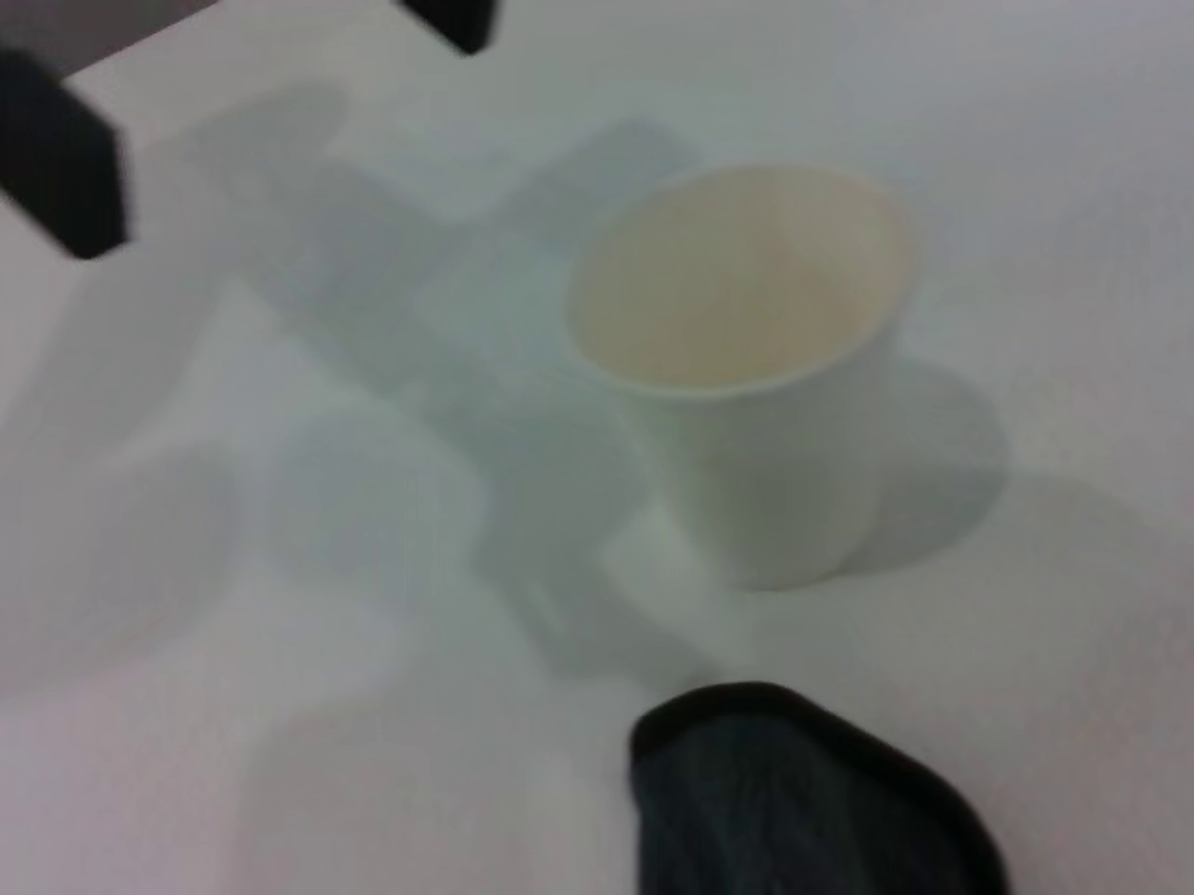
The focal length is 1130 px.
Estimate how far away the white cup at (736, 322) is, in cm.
26.9
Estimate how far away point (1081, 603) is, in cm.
26.2
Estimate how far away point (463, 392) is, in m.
0.353
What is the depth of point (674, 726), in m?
0.250
